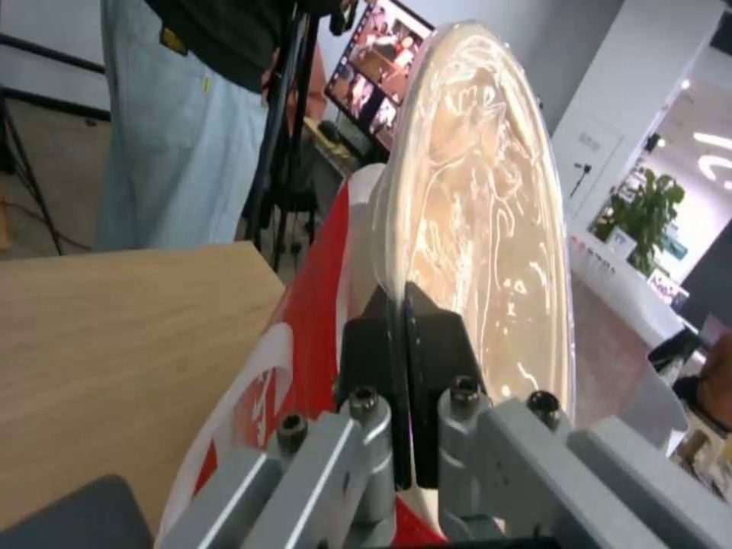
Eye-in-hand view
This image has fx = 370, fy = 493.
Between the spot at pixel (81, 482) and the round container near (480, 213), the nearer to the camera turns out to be the round container near (480, 213).
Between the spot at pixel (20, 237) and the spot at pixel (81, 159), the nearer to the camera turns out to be the spot at pixel (20, 237).
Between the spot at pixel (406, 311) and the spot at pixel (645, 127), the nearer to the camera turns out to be the spot at pixel (406, 311).
